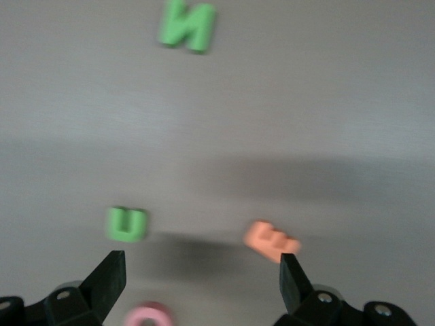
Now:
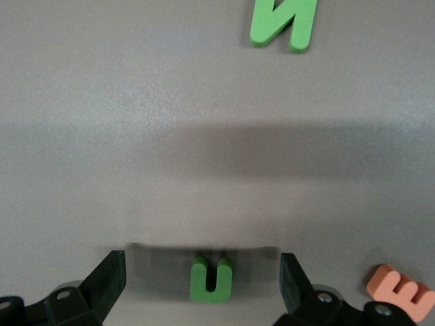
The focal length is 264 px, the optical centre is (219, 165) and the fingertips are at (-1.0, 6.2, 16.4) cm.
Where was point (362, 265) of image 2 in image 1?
[244, 219]
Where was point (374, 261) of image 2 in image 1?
[253, 217]
